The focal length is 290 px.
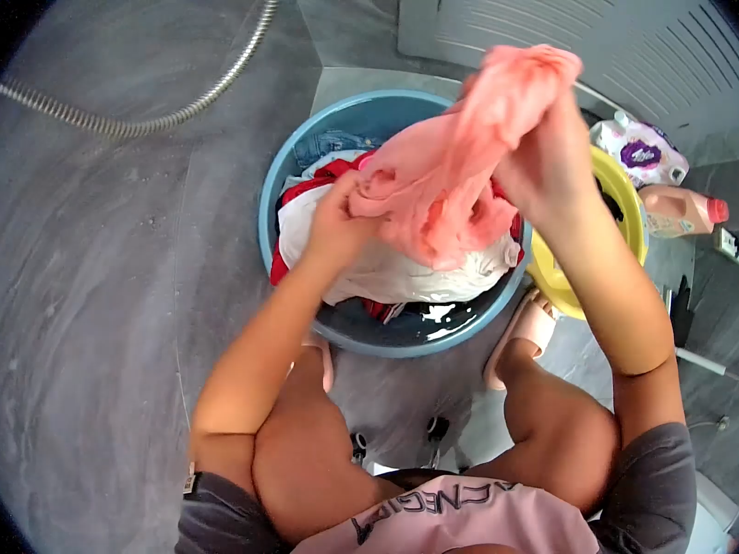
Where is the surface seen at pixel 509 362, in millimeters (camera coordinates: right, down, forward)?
(303, 184, 547)

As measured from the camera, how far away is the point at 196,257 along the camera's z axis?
0.31 metres

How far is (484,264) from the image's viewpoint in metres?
0.42

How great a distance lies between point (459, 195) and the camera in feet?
0.71

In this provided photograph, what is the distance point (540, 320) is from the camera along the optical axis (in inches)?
21.64

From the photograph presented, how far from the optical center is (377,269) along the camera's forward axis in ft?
1.43

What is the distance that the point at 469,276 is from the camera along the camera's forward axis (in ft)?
1.39

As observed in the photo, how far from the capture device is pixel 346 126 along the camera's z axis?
1.432 ft

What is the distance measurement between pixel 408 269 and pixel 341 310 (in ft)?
0.43

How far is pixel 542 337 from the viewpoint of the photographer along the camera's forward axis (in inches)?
21.45

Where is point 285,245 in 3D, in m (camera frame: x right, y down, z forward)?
(-0.132, -0.051, 0.435)

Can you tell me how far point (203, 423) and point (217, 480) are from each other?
0.254 feet

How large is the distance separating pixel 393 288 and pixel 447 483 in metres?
0.30

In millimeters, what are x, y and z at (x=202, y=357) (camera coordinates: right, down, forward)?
(-234, 109, 337)

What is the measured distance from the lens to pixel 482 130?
0.402ft
